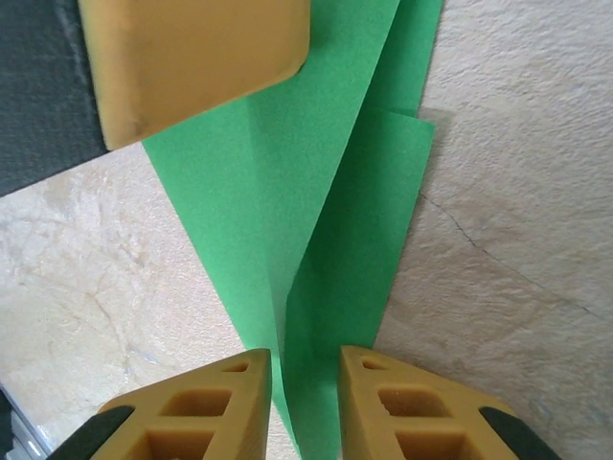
- Could you work out the full three-part move from my fingertips to the green paper sheet @ [299, 253]? Give it in centimeters.
- 0.2 cm to the left, 2.9 cm up, 0.4 cm forward
